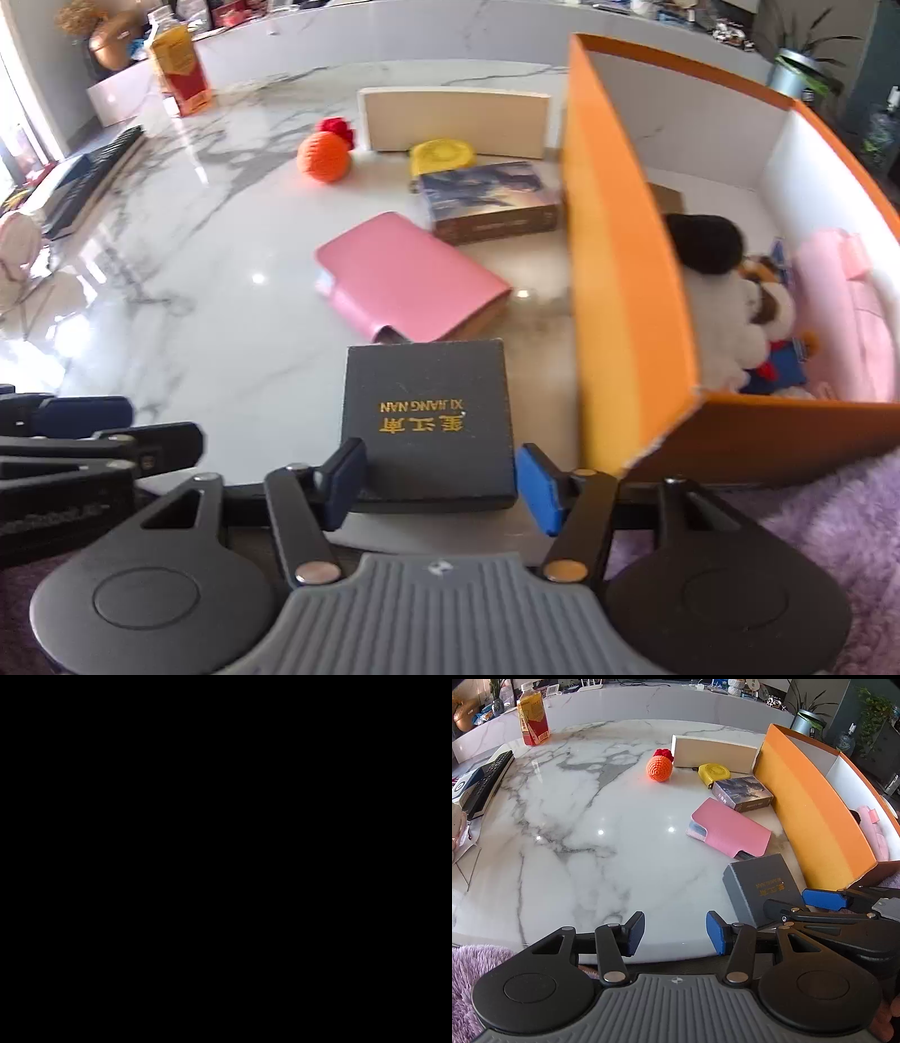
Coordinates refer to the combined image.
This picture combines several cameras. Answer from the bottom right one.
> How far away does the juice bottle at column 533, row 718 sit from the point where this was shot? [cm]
About 30.5 cm.
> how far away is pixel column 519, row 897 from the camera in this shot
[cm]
About 19.2 cm.
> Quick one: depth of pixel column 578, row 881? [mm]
About 213 mm.
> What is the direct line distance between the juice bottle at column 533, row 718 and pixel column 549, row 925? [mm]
About 469 mm.
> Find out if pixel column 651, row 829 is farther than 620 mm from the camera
No.
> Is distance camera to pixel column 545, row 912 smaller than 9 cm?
No.
